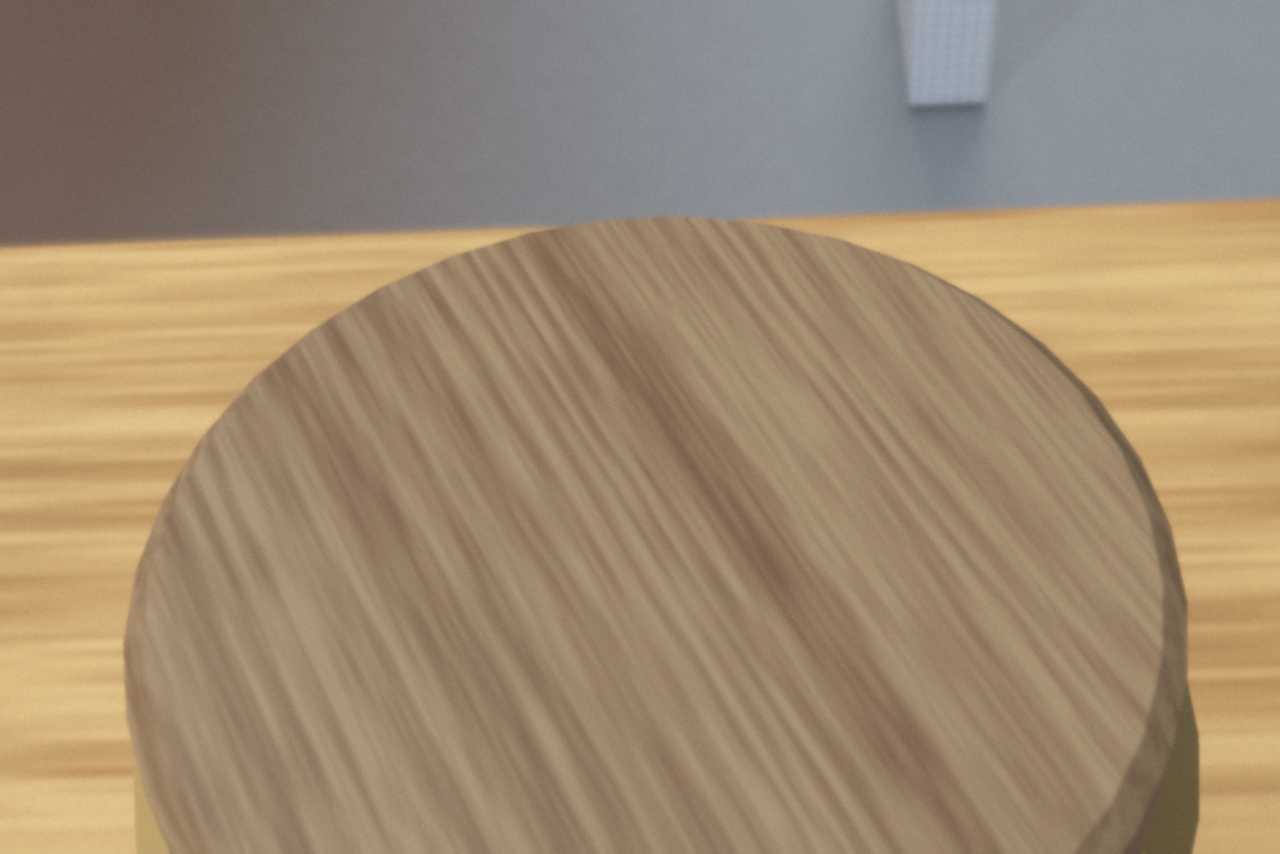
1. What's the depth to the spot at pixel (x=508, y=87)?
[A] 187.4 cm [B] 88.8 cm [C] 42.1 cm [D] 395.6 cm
A
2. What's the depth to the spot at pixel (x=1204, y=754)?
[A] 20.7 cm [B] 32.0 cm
B
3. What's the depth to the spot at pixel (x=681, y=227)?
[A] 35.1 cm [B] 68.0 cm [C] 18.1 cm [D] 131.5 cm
C
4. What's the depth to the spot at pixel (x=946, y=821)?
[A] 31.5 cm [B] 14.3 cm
B
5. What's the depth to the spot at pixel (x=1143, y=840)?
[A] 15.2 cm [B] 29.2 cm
A
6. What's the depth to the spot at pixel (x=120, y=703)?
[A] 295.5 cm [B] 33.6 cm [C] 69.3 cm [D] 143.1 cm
B
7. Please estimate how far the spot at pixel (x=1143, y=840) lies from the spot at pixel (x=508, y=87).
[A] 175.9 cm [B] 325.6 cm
A
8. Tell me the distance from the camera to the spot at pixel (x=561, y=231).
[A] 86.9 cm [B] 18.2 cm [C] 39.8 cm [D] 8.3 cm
B
